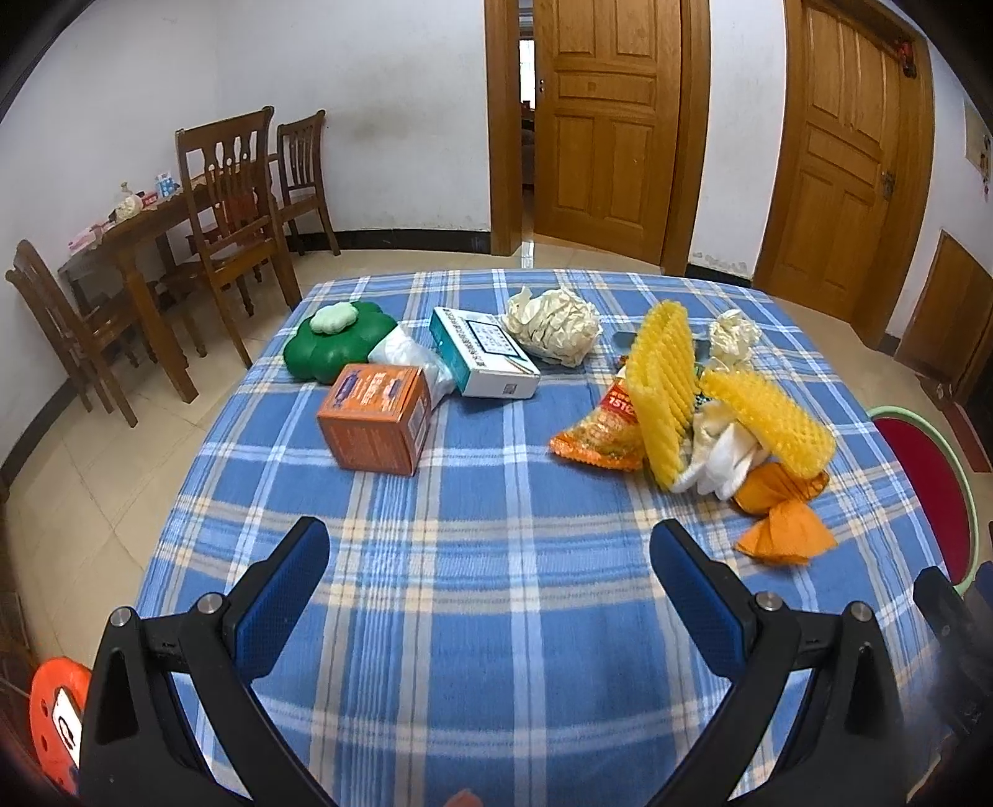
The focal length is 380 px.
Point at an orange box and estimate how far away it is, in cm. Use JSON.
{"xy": [373, 416], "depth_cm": 17.8}
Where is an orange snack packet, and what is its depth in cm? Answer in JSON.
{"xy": [605, 438], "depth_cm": 20.1}
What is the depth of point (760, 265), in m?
1.395
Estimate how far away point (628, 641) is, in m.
0.135
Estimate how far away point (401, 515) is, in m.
0.188
